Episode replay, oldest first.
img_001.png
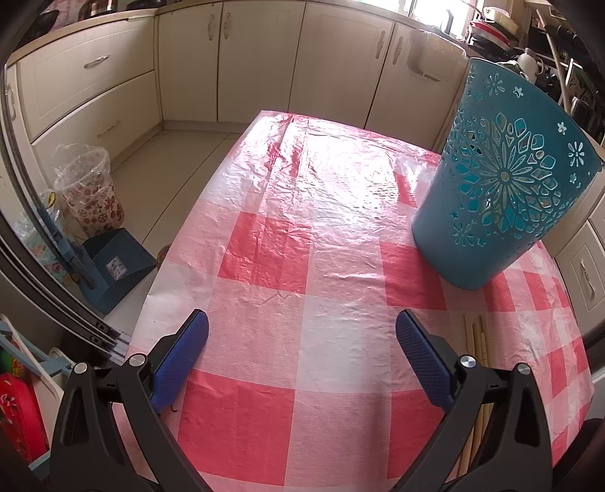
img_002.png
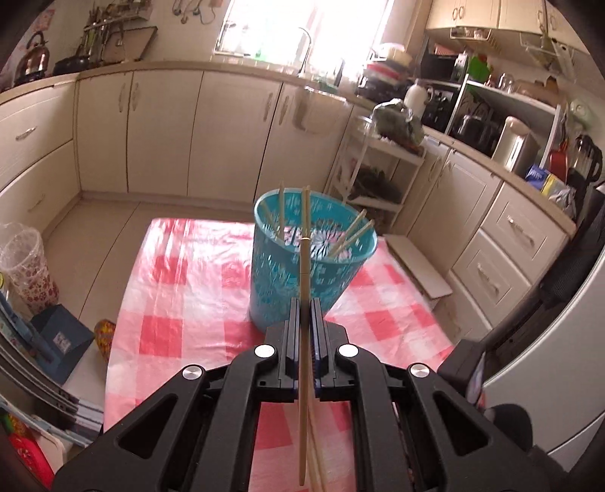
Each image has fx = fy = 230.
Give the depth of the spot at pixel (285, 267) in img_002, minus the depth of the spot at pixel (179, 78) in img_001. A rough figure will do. -636 mm
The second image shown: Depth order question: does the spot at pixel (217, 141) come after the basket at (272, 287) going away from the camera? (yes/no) Yes
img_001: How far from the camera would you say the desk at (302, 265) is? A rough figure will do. About 152 mm
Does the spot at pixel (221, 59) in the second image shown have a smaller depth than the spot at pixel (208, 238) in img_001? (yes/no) No
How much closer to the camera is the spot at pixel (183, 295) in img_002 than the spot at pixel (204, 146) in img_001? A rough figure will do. 729 mm
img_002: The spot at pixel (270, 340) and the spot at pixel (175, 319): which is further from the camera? The spot at pixel (175, 319)
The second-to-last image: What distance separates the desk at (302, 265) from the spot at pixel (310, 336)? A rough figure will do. About 47 mm
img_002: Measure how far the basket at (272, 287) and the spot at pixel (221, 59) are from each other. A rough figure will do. About 1623 mm
